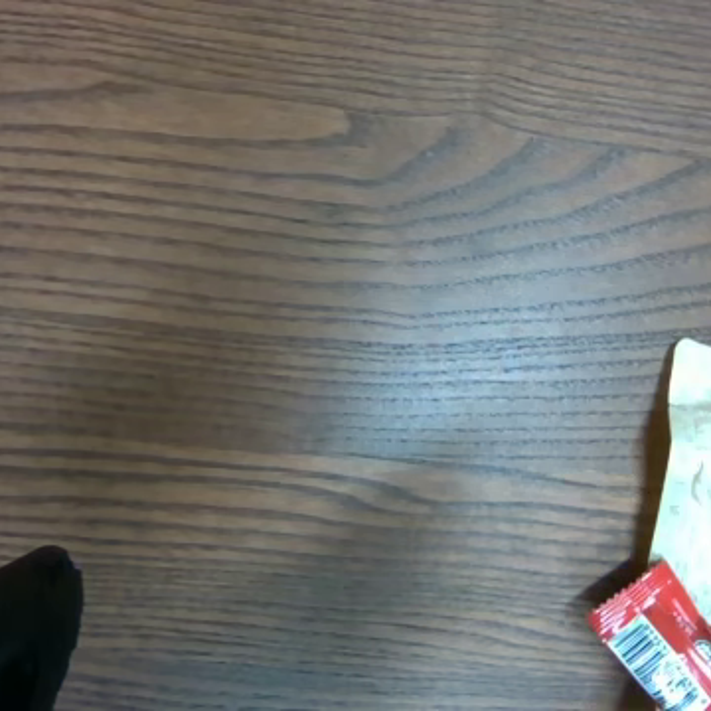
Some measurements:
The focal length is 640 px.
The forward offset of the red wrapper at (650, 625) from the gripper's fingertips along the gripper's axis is 0.081 meters.
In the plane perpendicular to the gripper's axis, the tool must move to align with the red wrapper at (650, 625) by 0.081 meters to the right and 0.101 meters down.
